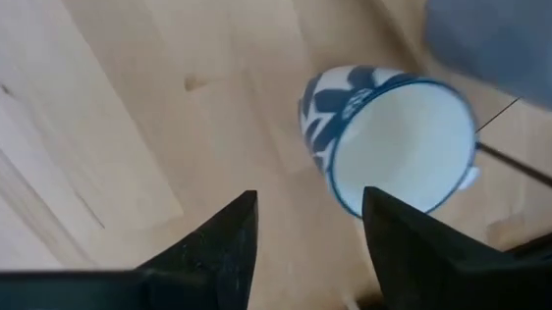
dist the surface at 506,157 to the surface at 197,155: 29.4 centimeters
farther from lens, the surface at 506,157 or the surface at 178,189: the surface at 506,157
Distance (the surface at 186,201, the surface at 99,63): 12.5 centimeters
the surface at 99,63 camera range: 21.9 centimeters
